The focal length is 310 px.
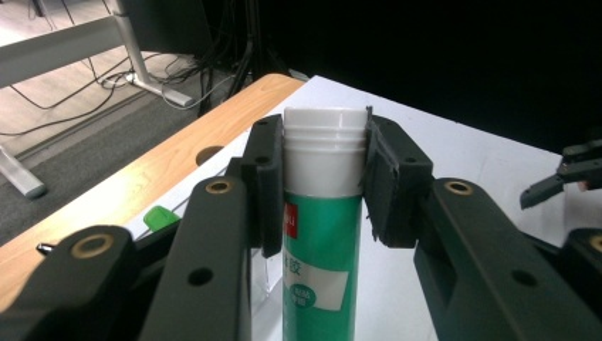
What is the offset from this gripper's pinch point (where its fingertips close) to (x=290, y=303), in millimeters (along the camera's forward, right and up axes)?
(2, -8, -52)

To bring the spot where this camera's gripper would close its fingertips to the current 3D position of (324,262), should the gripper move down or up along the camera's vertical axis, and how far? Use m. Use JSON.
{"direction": "down", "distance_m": 0.035}

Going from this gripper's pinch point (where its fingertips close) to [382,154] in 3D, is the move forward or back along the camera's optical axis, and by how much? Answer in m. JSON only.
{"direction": "back", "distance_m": 0.018}

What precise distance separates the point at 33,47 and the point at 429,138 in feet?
5.050

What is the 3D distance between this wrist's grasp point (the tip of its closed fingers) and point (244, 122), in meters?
0.393

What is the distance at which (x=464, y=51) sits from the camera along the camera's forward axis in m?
0.964

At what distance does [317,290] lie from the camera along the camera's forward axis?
10.4cm

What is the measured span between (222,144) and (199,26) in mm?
1488

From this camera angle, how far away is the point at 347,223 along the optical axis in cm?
10.2

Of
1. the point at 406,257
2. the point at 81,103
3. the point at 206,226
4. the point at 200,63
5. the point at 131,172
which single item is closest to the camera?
the point at 206,226

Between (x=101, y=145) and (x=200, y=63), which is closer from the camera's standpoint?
(x=101, y=145)

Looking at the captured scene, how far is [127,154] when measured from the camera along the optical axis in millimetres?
1333

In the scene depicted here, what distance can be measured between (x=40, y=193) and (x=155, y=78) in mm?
872

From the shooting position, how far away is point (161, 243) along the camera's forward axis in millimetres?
75

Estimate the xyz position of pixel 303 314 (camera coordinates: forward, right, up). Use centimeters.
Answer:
(10.8, 0.1, -5.0)

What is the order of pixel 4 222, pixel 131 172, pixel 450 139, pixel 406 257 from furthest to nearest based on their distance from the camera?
pixel 4 222
pixel 450 139
pixel 131 172
pixel 406 257

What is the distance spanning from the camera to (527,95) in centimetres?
92.5

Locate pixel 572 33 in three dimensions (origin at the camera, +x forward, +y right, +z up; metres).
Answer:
(0.792, 0.703, 0.355)

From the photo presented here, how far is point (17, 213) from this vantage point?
108.2 cm

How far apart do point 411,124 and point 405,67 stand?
75.1cm

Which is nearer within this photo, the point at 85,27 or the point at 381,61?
the point at 381,61

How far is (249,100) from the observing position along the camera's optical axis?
0.531m

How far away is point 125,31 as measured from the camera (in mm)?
1451

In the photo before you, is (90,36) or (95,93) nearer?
(90,36)

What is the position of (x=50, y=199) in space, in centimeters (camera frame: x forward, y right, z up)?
(113.3, -92.9, -10.8)

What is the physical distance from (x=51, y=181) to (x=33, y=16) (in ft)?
6.409

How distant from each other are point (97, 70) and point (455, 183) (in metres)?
2.219
